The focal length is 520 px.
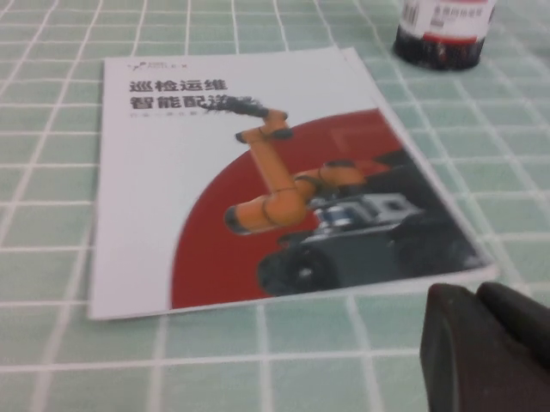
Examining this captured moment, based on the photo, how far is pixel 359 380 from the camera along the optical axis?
0.24 meters

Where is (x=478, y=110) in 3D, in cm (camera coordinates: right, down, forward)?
(17.3, -8.5, 43.4)

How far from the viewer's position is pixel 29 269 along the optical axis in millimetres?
281

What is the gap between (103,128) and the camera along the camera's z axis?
1.274 ft

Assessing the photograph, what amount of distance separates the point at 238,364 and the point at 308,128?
21.1 cm

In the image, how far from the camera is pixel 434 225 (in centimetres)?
32.3

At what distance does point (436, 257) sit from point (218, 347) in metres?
0.14

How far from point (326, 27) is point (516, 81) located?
0.647 feet

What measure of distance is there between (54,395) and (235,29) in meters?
0.42

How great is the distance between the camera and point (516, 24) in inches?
22.75

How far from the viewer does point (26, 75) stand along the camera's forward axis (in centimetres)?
45.1

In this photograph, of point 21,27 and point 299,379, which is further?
point 21,27

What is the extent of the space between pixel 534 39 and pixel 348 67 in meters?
0.22

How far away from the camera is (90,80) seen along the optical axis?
44.7 centimetres

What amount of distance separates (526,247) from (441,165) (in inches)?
3.41

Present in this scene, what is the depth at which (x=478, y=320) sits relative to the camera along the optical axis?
0.303 feet

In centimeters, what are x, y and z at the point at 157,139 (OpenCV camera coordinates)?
(-8.1, -5.3, 37.9)

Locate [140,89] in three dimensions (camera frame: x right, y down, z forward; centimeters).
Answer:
(-10.7, -10.2, 43.4)

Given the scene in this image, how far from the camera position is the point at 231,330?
0.26 m

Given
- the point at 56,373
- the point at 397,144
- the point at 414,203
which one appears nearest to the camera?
the point at 56,373

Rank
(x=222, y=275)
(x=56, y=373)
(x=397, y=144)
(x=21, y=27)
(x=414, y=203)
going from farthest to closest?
(x=21, y=27)
(x=397, y=144)
(x=414, y=203)
(x=222, y=275)
(x=56, y=373)

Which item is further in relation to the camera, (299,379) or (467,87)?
(467,87)
